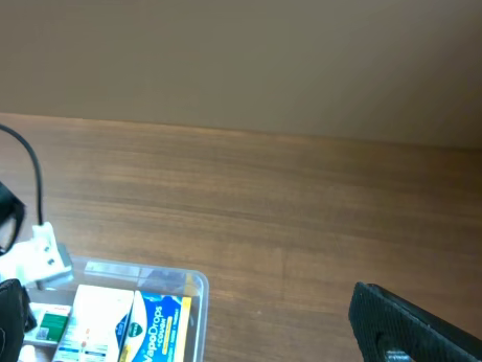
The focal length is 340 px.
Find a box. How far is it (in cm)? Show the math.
Position in the image: (161, 311)
Opposite edges: (129, 325), (186, 333)
Apparent size = sqrt((186 - 129)^2 + (333 - 325)^2) = 58 px
Physical size ≈ 7.5 cm
Distance from the camera = focal length * physical size / apparent size = 340 * 7.5 / 58 = 44.0 cm
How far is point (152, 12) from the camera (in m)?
0.58
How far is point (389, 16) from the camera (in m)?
0.53
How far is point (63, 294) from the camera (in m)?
0.50
